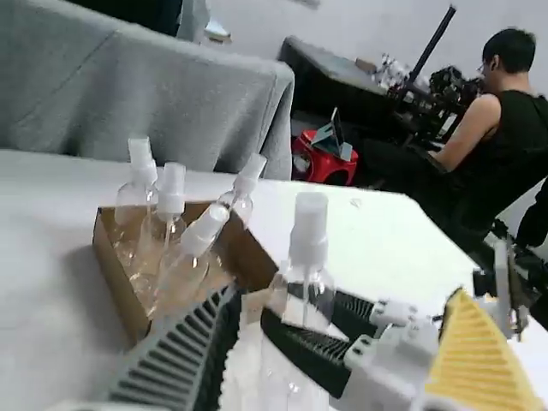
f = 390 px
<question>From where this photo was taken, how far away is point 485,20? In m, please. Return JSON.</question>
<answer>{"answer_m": 2.116}</answer>
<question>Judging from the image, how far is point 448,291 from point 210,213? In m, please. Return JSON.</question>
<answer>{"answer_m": 0.478}</answer>
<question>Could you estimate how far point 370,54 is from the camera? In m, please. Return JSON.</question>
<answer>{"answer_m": 2.102}</answer>
